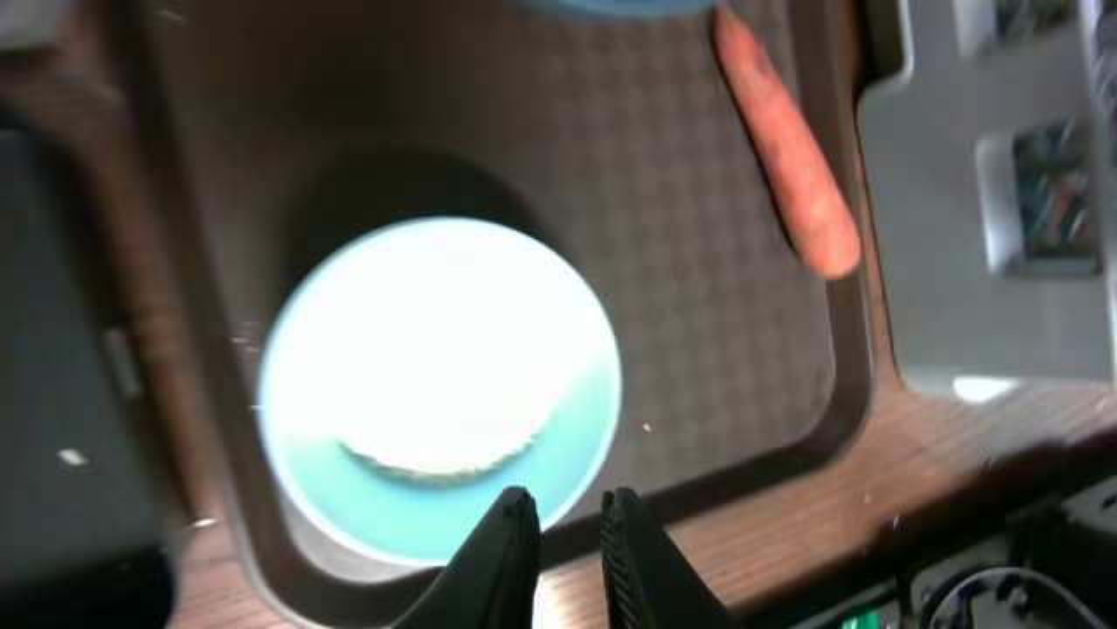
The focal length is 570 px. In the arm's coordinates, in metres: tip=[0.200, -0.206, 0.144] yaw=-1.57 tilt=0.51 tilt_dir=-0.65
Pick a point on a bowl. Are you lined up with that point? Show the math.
Bowl: pixel (444, 325)
Spot straight below the gripper: (446, 379)
Error right in the picture ≈ -0.001 m
Error up in the picture ≈ 0.022 m
Picture right, in the arm's axes = (cos(yaw), sin(yaw)) = (cos(-1.57), sin(-1.57)) = (0.001, -1.000)
Picture up, in the arm's axes = (-sin(yaw), cos(yaw)) = (1.000, 0.001)
Move = error right × picture right + error up × picture up = -0.001 × (0.001, -1.000) + 0.022 × (1.000, 0.001) = (0.022, 0.001) m
Target = tip + move = (0.200, -0.206) + (0.022, 0.001) = (0.222, -0.205) m
Distance to move = √(0.022² + 0.001²) = 0.022 m
Lined up (within 0.02 m)? 0.022 ≥ 0.02, so no
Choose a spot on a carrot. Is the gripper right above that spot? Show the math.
Carrot: pixel (805, 189)
Spot straight below the gripper: (446, 379)
Error right in the picture ≈ 0.161 m
Error up in the picture ≈ 0.083 m
Picture right, in the arm's axes = (cos(yaw), sin(yaw)) = (cos(-1.57), sin(-1.57)) = (0.001, -1.000)
Picture up, in the arm's axes = (-sin(yaw), cos(yaw)) = (1.000, 0.001)
Move = error right × picture right + error up × picture up = 0.161 × (0.001, -1.000) + 0.083 × (1.000, 0.001) = (0.083, -0.161) m
Target = tip + move = (0.200, -0.206) + (0.083, -0.161) = (0.283, -0.367) m
Distance to move = √(0.083² + (-0.161)²) = 0.181 m
Lined up (within 0.02 m)? 0.181 ≥ 0.02, so no
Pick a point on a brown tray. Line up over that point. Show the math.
Brown tray: pixel (342, 116)
Spot straight below the gripper: (446, 379)
Error right in the picture ≈ -0.039 m
Error up in the picture ≈ 0.103 m
Picture right, in the arm's axes = (cos(yaw), sin(yaw)) = (cos(-1.57), sin(-1.57)) = (0.001, -1.000)
Picture up, in the arm's axes = (-sin(yaw), cos(yaw)) = (1.000, 0.001)
Move = error right × picture right + error up × picture up = -0.039 × (0.001, -1.000) + 0.103 × (1.000, 0.001) = (0.103, 0.039) m
Target = tip + move = (0.200, -0.206) + (0.103, 0.039) = (0.303, -0.167) m
Distance to move = √(0.103² + 0.039²) = 0.110 m
Lined up to begin with (within 0.02 m)? 0.110 ≥ 0.02, so no
